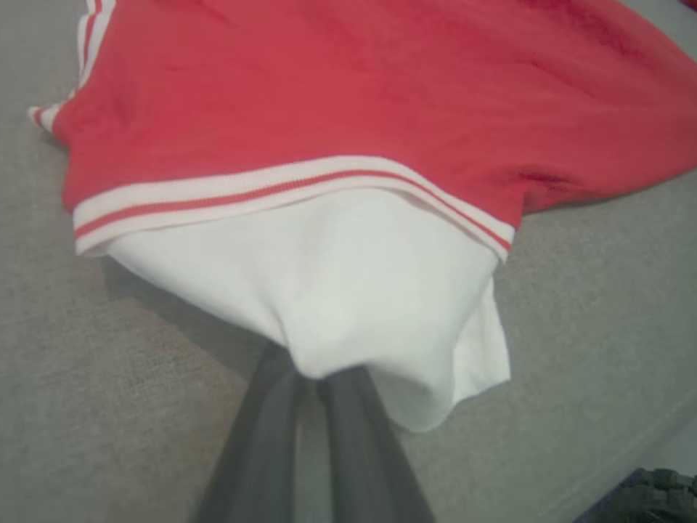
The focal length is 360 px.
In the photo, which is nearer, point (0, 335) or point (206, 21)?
point (0, 335)

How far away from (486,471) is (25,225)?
17.8cm

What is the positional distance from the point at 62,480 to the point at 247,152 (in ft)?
0.378

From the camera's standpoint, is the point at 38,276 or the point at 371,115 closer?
the point at 38,276

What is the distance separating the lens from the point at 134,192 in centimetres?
10.2

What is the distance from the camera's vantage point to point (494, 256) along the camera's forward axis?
0.464ft

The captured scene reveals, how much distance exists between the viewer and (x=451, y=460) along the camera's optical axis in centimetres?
11.7

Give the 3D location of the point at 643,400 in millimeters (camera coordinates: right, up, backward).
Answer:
(120, -57, -149)

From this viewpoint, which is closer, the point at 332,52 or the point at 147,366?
the point at 147,366

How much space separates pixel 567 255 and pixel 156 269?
168 millimetres

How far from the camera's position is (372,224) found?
0.113 meters

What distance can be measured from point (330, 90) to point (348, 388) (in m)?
0.139

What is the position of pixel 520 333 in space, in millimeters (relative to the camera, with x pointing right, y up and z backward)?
(68, -29, -145)

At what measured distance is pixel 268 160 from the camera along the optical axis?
0.410ft

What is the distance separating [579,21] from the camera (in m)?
0.249

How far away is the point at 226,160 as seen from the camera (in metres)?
0.121

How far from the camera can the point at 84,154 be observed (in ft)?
0.378

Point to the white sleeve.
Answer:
(345, 291)
